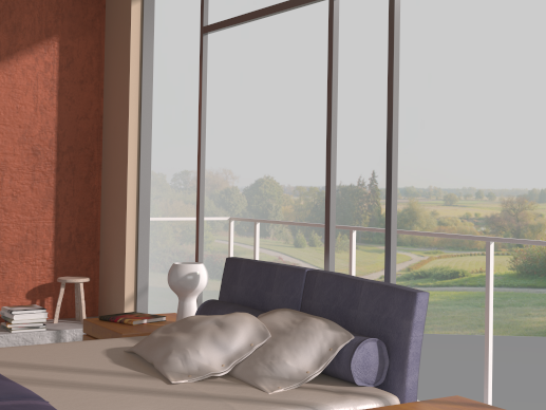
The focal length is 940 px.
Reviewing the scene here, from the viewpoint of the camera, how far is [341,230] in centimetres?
2399

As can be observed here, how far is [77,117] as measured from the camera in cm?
767

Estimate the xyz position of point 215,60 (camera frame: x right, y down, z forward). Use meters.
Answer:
(-1.47, -3.75, 24.52)

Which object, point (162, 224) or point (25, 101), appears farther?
point (162, 224)

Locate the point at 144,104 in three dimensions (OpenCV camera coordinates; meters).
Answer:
(-0.98, -0.77, 7.29)

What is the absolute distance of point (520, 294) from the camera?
76.1 feet

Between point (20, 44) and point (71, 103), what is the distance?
0.58 meters

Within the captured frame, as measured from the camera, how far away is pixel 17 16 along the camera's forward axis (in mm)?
7422

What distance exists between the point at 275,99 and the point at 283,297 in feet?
65.6

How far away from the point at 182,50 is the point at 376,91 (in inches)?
205

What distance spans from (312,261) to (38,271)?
55.2ft

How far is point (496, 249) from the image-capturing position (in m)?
23.3

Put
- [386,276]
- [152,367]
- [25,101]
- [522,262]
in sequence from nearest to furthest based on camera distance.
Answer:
1. [152,367]
2. [386,276]
3. [25,101]
4. [522,262]

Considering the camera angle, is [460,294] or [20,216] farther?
[460,294]

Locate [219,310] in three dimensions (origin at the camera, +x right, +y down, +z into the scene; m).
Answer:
(-0.26, 0.51, 4.66)

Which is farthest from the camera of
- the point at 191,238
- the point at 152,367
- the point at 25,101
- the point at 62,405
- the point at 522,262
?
the point at 191,238

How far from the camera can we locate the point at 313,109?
24.1 meters

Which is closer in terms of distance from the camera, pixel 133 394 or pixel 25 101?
pixel 133 394

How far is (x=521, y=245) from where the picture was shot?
2315 cm

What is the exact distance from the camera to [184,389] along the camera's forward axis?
362cm

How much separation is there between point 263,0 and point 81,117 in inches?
679

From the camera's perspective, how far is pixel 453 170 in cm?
2343

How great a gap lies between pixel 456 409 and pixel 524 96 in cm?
2088
